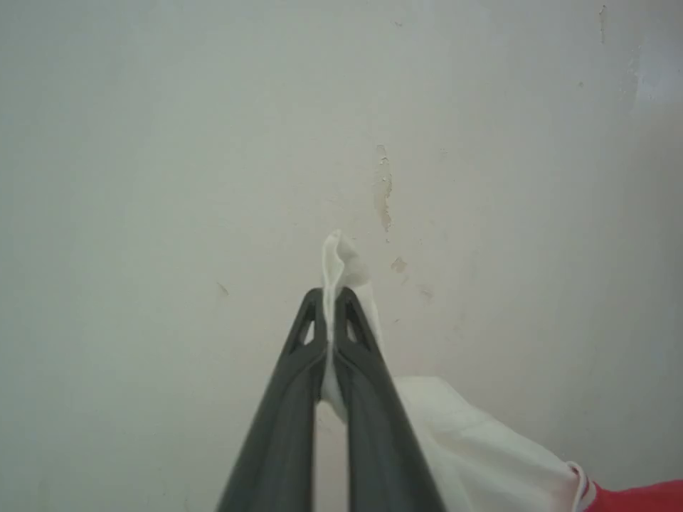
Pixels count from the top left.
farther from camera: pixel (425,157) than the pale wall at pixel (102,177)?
yes

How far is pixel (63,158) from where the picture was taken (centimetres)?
27.3cm

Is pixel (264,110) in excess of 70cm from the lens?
no

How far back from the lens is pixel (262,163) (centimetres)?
32.2cm

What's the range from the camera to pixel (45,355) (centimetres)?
28.5cm

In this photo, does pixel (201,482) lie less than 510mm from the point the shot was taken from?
yes

